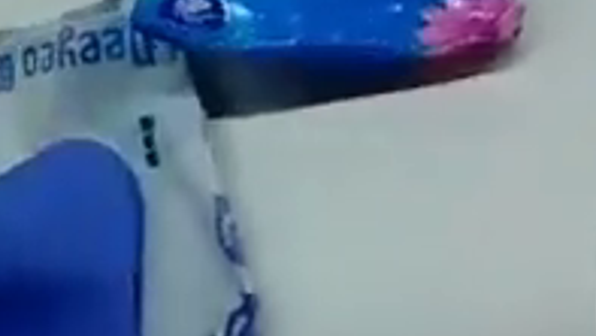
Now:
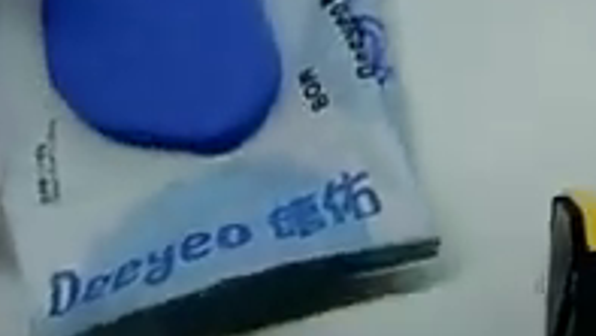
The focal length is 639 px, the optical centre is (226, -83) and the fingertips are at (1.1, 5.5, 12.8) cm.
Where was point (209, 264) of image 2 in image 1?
out of view
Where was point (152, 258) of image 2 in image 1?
out of view
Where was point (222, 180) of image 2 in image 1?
out of view
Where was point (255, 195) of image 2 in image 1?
out of view
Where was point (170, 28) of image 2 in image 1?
[45, 331]
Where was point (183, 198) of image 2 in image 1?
out of view
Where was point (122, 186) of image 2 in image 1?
out of view
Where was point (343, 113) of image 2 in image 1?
out of view
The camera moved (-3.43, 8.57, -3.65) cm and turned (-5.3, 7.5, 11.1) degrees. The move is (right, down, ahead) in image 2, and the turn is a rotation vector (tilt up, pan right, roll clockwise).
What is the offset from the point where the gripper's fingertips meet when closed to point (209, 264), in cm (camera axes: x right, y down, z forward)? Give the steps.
Same point in image 1: out of view, so can't triangulate
Estimated depth ≈ 13.3 cm
Right of the camera ≈ -0.4 cm
Down from the camera ≈ 8.1 cm
Offset = (right, down, depth) − fingertips = (-0.4, 8.1, 13.3) − (1.1, 5.5, 12.8) = (-1.5, 2.6, 0.5) cm
Between the fingers? no
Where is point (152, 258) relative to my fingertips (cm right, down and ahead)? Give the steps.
Same point in image 1: out of view, so can't triangulate
Estimated depth ≈ 14.1 cm
Right of the camera ≈ -1.8 cm
Down from the camera ≈ 8.4 cm
Offset = (right, down, depth) − fingertips = (-1.8, 8.4, 14.1) − (1.1, 5.5, 12.8) = (-2.9, 2.9, 1.3) cm
Between the fingers? no
